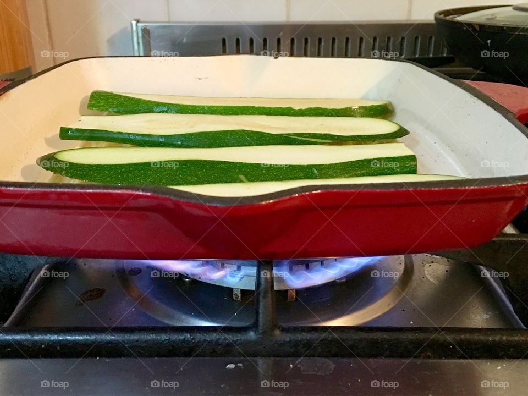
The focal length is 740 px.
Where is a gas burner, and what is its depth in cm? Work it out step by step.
Position in the image: (232, 278)
Endpoints: (125, 291), (406, 286)
Span in pixels = sqrt((406 - 125)^2 + (291 - 286)^2) = 281 px
Physical span: about 14.2 cm
Depth = focal length * physical span / span in pixels = 740 * 14.2 / 281 = 37.4 cm
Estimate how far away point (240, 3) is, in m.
0.584
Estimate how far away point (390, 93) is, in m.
0.502
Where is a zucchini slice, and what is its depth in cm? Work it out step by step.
Position in the image: (229, 162)
Endpoints: (39, 165), (413, 159)
Span in pixels = sqrt((413 - 39)^2 + (165 - 159)^2) = 374 px
Physical span: about 20.3 cm
Depth = focal length * physical span / span in pixels = 740 * 20.3 / 374 = 40.2 cm
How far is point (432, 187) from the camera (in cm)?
30.8
